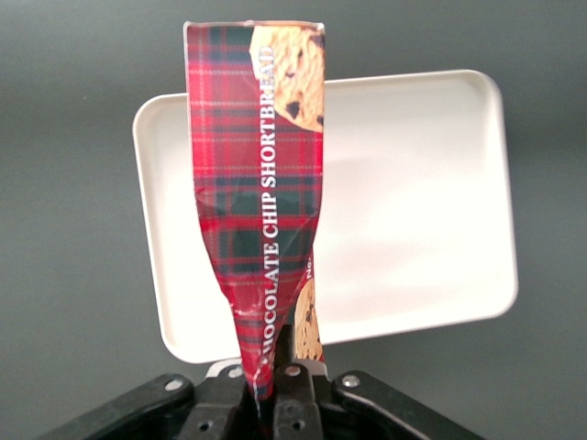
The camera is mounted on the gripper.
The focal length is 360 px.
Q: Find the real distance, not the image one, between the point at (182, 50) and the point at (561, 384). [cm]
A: 56.3 cm
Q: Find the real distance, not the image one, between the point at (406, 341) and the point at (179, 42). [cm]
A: 40.0 cm
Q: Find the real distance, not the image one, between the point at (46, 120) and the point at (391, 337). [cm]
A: 42.6 cm
